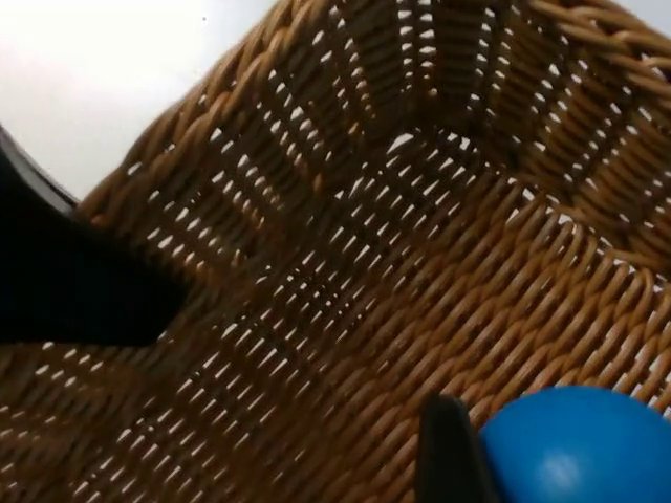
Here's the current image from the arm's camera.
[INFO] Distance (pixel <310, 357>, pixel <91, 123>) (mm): 223
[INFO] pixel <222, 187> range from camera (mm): 205
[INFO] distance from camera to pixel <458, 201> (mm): 251
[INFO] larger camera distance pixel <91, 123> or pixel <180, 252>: pixel <91, 123>
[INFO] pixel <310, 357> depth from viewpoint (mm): 242
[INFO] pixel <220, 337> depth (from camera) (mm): 244
